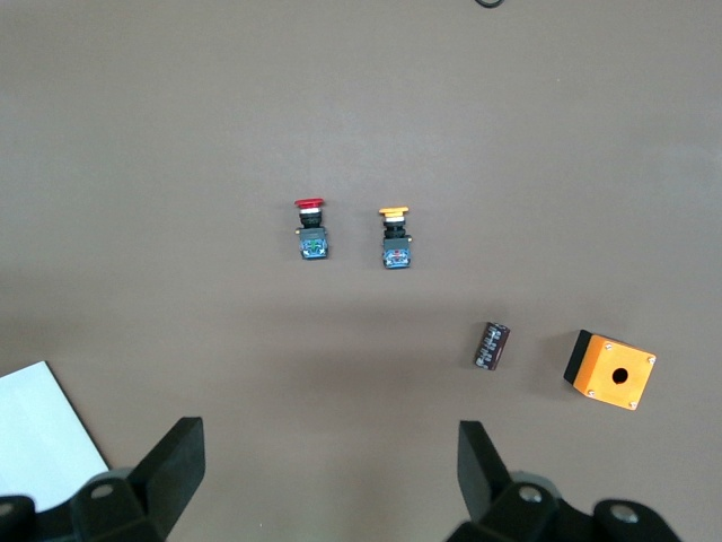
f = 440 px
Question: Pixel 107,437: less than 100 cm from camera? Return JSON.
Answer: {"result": true}

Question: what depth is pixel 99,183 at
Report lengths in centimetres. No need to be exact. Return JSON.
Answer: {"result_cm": 59}

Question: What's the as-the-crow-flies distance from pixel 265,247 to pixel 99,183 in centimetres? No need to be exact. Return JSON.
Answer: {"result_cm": 24}

